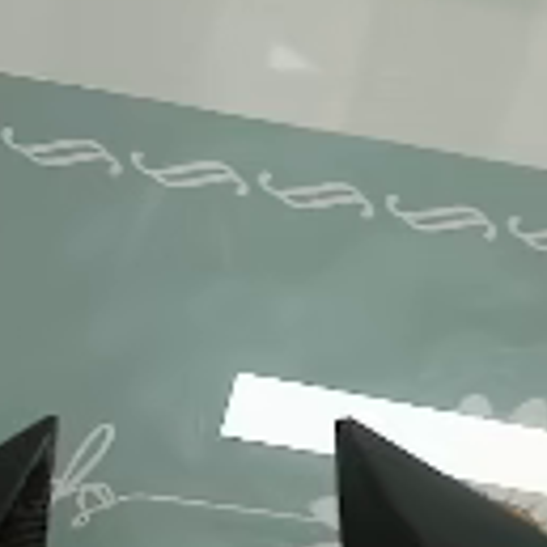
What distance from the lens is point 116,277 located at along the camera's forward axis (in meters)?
0.29

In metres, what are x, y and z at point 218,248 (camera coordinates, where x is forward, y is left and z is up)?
(0.291, 0.017, 0.008)

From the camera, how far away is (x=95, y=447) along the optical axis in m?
0.32

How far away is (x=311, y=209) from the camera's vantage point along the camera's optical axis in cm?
28.7

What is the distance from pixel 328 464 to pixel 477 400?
0.05 m

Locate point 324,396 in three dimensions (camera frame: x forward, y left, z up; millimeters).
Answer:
(319, -16, -40)

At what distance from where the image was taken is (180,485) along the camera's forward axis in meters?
0.33

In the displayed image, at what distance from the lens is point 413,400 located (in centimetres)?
32.2

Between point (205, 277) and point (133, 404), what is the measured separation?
0.173 ft

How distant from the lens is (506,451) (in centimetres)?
33.5

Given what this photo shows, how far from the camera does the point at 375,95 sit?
0.889 feet

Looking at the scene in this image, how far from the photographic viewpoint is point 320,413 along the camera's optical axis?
0.32 meters

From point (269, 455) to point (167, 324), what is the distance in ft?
0.20

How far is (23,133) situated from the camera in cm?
27.0

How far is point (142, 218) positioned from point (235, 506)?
11.5 centimetres

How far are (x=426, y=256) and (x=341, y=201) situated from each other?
0.107ft

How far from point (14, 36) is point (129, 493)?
161 millimetres

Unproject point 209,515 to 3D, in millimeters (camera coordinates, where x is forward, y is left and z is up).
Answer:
(340, 22, -85)
